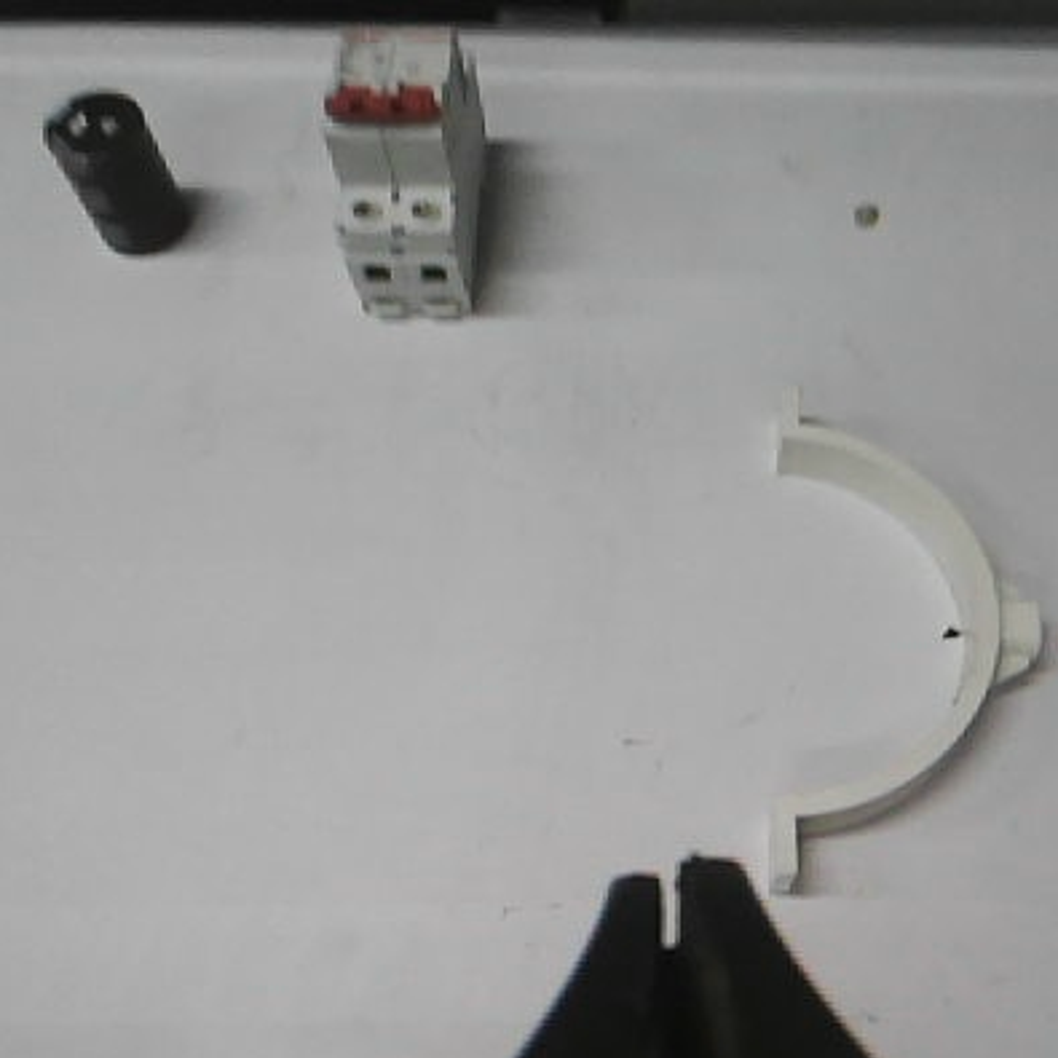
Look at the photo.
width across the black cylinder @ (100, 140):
1in
